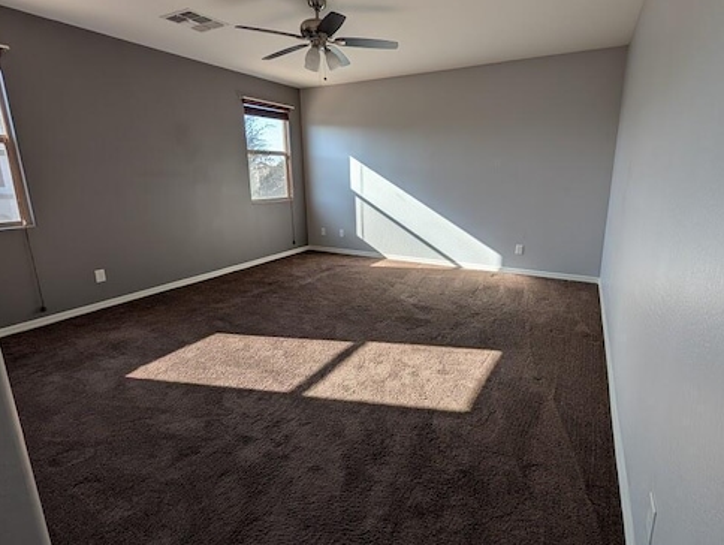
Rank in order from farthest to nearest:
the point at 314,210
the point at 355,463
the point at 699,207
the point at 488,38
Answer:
the point at 314,210 → the point at 488,38 → the point at 355,463 → the point at 699,207

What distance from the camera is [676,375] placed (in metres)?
0.97

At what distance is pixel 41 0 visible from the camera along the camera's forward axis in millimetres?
2974

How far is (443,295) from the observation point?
158 inches

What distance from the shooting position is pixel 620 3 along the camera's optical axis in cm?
248

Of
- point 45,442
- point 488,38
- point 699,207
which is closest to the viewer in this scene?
point 699,207

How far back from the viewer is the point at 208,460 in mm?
1952

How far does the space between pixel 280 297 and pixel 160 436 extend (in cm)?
213

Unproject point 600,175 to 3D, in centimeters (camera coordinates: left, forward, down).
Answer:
(-273, 384, -110)

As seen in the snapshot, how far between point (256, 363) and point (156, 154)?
2.81 m

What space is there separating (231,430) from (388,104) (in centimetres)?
442

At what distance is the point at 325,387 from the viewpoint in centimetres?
246

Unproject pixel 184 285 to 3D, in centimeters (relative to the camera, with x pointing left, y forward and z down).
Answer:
(206, 473, 12)

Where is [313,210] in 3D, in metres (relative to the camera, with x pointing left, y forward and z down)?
(0.74, 6.18, -1.05)

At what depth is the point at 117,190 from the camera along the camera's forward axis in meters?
4.01

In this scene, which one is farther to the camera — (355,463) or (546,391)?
(546,391)

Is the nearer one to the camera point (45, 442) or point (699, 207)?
point (699, 207)

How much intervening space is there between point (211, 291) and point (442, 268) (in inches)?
113

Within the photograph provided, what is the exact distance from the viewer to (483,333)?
3.08 metres

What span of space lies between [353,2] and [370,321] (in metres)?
2.61

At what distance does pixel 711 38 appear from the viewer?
0.90 meters

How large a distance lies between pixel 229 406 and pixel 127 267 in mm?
2642

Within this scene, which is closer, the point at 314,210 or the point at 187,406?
the point at 187,406
